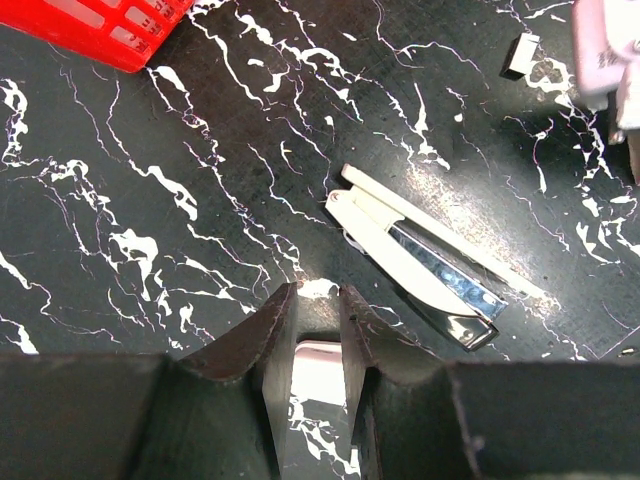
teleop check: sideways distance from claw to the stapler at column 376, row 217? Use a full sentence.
The off-center distance of the stapler at column 376, row 217 from the gripper centerline is 3.7 centimeters to the right.

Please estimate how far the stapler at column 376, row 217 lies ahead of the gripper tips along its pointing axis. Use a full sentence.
The gripper's remaining advance to be level with the stapler at column 376, row 217 is 9.8 centimeters.

